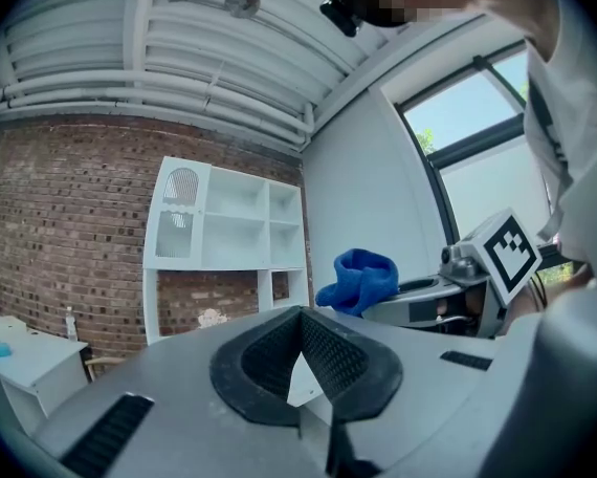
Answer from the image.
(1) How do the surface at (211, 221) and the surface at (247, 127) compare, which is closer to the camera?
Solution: Measured from the camera, the closer of the surface at (211, 221) and the surface at (247, 127) is the surface at (211, 221).
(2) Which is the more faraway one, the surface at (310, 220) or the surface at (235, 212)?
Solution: Comparing how far the surface at (310, 220) and the surface at (235, 212) are from the camera, the farther is the surface at (310, 220).
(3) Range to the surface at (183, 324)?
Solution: The distance between the camera and the surface at (183, 324) comes out to 0.86m.
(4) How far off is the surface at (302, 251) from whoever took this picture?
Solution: From where the picture was taken, the surface at (302, 251) is about 1.16m away.
